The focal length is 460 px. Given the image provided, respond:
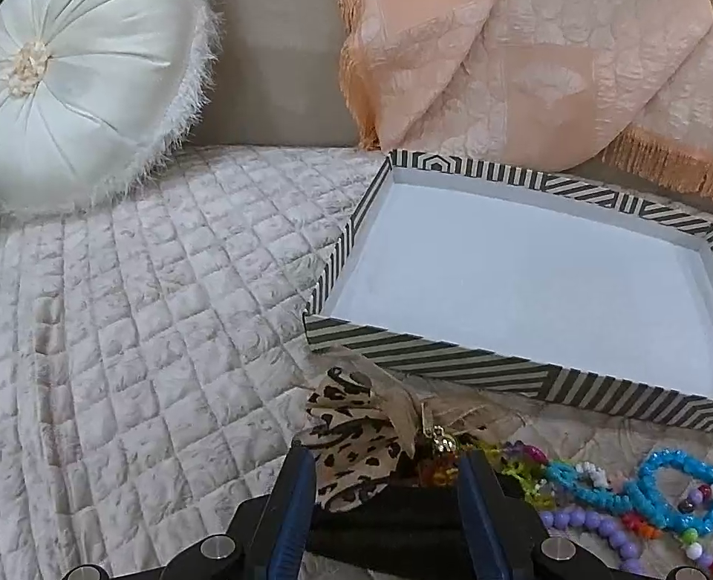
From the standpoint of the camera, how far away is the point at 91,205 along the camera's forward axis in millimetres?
445

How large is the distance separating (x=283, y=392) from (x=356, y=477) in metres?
0.11

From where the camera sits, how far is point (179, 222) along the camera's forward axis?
42.0 centimetres

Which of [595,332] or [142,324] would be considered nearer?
[595,332]

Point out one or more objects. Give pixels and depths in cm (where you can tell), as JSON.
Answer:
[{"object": "black band", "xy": [391, 531]}, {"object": "peach fringed throw", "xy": [576, 40], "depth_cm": 38.0}, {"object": "quilted cream bedspread", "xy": [93, 345], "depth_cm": 30.7}, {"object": "leopard-print bow", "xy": [350, 442], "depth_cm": 17.4}, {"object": "striped tray", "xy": [539, 382], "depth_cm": 24.3}]

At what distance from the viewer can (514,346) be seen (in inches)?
11.36

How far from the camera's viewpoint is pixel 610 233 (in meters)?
0.38

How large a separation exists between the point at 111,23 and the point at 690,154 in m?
0.63

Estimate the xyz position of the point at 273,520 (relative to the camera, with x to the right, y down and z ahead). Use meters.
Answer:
(-0.017, 0.045, 0.081)

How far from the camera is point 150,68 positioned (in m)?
0.40

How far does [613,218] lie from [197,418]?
39.3cm

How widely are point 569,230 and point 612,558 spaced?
11.28 inches

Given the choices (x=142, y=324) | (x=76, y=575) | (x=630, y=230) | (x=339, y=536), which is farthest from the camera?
(x=630, y=230)

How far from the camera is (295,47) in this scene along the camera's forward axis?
0.50 meters

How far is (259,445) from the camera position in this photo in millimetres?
243

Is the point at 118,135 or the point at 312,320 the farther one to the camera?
the point at 118,135

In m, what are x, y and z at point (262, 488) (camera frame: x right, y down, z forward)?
(-0.051, 0.103, 0.222)

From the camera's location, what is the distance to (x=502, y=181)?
1.337ft
